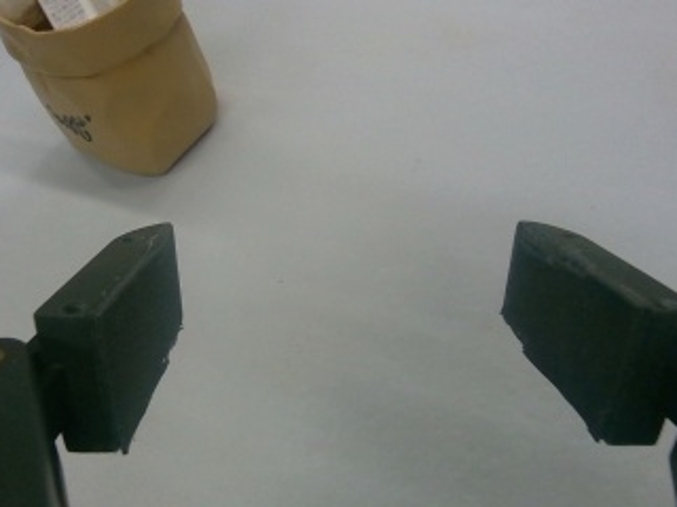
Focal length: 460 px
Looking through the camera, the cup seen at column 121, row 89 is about 17.7 cm away.
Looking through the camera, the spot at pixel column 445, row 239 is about 18.4 cm away.
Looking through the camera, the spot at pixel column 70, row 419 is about 6.8 cm away.
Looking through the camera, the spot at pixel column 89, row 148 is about 20.4 cm away.
